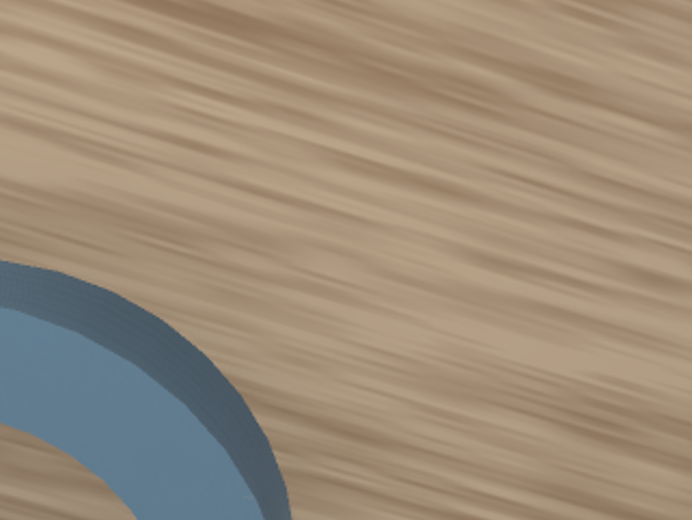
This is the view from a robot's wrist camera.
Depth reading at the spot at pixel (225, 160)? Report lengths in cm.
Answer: 17.9 cm
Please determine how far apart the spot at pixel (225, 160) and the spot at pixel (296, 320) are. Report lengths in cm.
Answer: 3.1 cm
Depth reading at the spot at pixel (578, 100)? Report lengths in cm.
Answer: 17.6 cm
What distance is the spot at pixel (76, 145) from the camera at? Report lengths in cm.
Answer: 17.9 cm
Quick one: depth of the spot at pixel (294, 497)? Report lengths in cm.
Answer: 19.4 cm
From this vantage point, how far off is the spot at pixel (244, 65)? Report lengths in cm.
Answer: 17.5 cm
